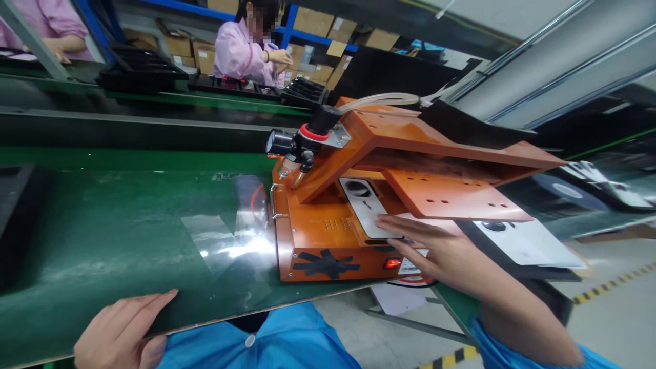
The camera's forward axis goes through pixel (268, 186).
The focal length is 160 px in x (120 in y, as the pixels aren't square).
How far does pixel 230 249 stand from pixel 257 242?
55mm

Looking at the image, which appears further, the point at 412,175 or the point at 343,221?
the point at 343,221

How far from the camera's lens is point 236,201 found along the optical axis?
0.40 m

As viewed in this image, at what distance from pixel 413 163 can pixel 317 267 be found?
0.814 feet

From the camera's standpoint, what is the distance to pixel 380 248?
0.28 meters

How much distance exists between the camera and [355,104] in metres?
0.18

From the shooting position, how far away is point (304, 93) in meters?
0.92

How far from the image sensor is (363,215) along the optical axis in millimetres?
305

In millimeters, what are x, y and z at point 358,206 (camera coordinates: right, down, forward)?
(176, 51, 321)

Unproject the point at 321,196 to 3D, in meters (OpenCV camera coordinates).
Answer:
(0.108, 0.025, 0.333)

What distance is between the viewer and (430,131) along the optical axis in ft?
0.61

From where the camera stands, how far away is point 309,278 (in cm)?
27.0

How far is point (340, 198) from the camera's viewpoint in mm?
338

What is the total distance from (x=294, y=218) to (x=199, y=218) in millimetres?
209

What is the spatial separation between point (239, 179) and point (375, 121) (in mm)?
345

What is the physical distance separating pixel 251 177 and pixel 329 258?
0.32 m

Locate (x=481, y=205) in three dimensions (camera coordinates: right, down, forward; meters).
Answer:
(0.248, 0.029, 0.191)

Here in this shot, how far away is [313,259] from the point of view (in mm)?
258

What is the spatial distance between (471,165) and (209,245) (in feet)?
1.58
